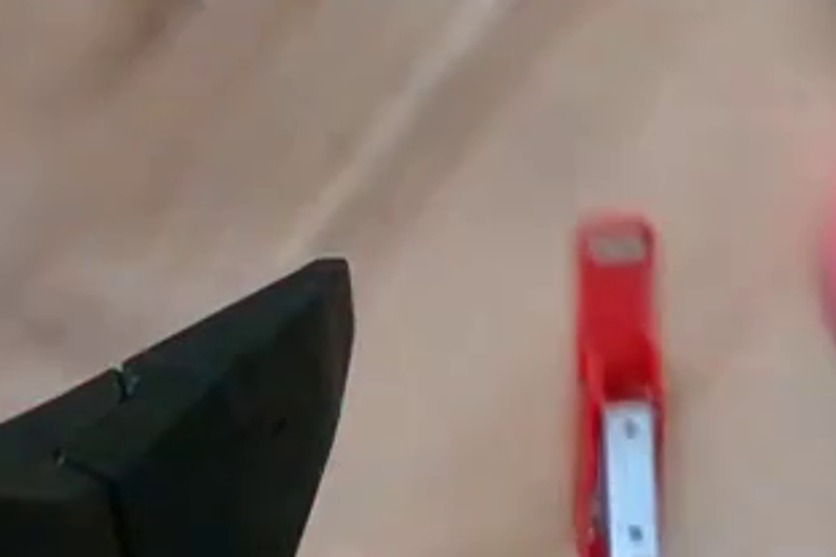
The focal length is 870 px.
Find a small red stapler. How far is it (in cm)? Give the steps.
Pixel: (614, 421)
Endpoints: (581, 393), (664, 394)
Span in the image = sqrt((664 - 581)^2 + (394 - 393)^2) = 83 px
True span ≈ 1.8 cm
Depth = focal length * true span / span in the image = 870 * 1.8 / 83 = 18.9 cm
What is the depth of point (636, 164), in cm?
18.2
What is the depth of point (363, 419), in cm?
17.8
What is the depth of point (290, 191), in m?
0.167
